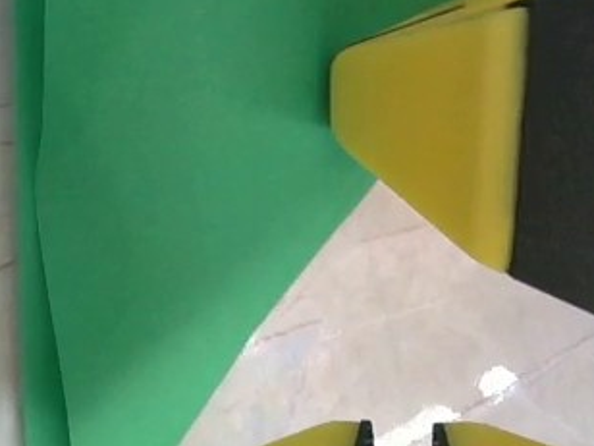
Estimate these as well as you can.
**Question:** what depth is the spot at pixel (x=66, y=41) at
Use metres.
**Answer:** about 0.099 m

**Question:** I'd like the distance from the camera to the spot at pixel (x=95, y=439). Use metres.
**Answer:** about 0.118 m

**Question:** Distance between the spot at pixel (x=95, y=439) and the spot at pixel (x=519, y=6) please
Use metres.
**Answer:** about 0.086 m

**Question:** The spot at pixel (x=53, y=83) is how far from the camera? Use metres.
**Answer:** about 0.100 m

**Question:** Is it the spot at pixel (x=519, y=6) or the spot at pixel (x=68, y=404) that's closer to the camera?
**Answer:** the spot at pixel (x=519, y=6)

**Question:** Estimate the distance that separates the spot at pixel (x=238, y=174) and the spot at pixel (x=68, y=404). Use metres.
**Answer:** about 0.041 m

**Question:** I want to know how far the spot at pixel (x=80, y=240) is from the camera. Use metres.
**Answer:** about 0.108 m

